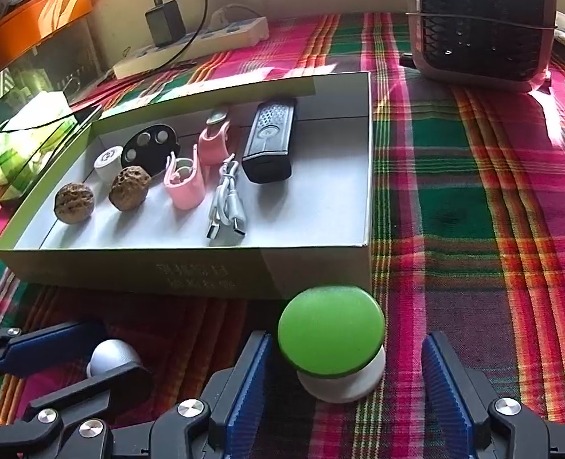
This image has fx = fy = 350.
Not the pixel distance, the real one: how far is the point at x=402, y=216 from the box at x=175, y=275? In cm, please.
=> 11.0 cm
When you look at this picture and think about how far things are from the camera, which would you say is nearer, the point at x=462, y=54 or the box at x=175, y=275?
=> the box at x=175, y=275
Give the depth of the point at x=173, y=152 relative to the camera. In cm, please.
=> 22.6 cm
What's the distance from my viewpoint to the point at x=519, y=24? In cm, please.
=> 18.0 cm
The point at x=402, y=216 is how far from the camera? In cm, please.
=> 16.7 cm
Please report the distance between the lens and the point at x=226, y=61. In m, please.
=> 0.404 m
